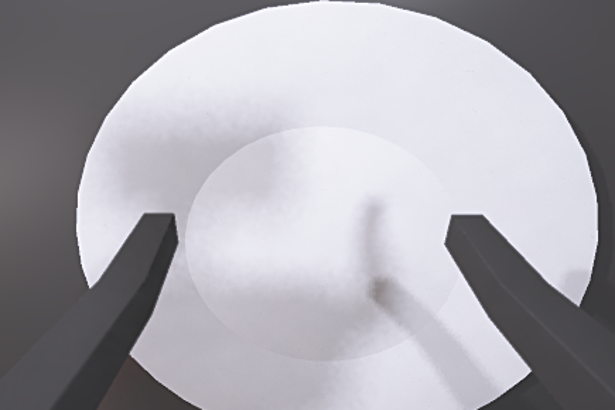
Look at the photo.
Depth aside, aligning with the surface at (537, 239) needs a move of 11.3 cm to the right and 4.5 cm down.
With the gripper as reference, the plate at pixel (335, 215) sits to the right.
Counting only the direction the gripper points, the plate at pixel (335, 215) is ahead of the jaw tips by 7.1 cm.
